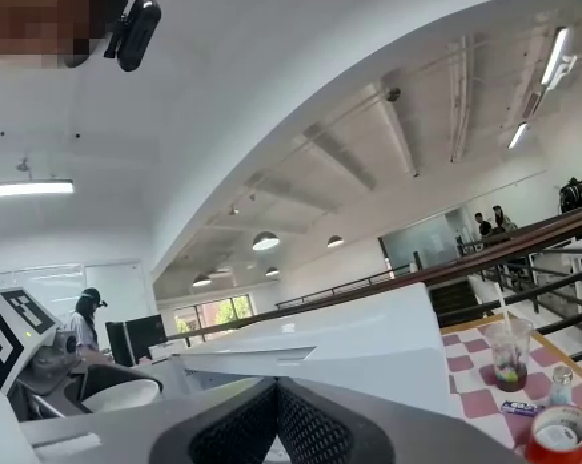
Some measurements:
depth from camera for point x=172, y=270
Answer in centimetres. about 431.3 centimetres
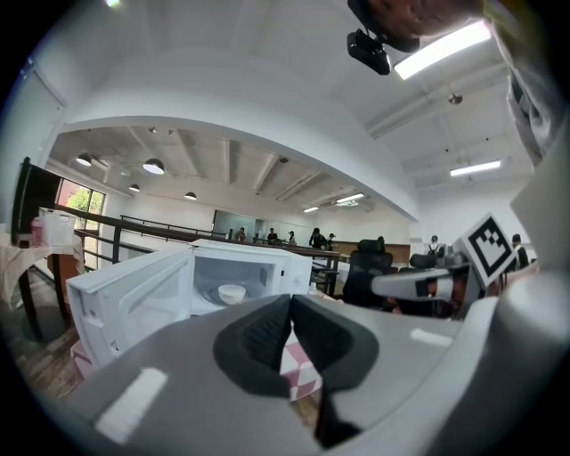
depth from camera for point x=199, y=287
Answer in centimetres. about 49.6 centimetres
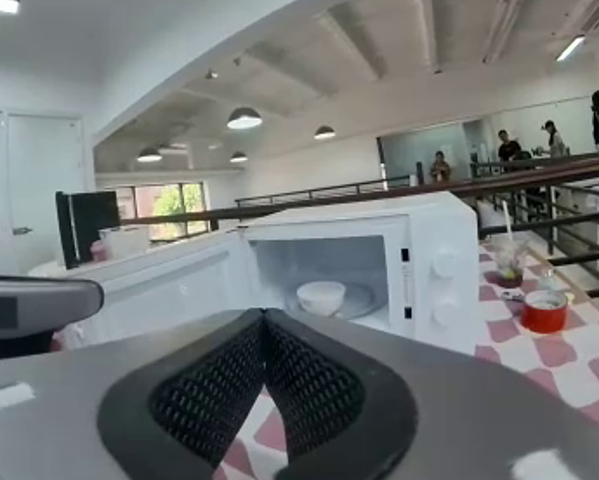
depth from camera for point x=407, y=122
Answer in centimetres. about 478.8 centimetres
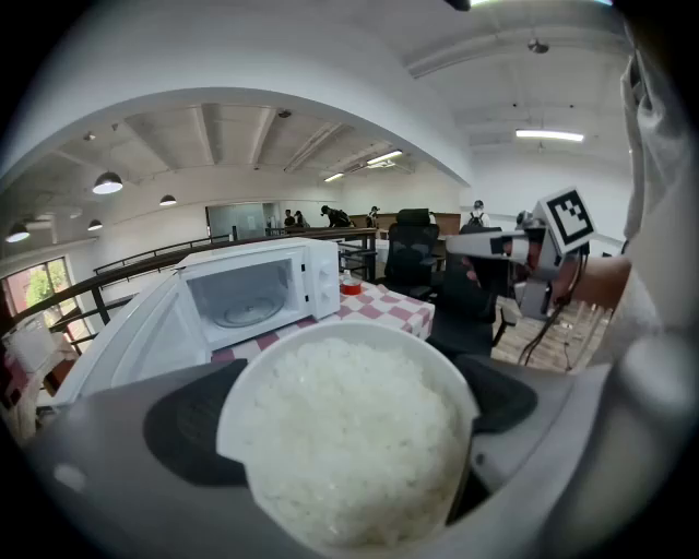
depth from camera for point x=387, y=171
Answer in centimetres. about 503.2 centimetres
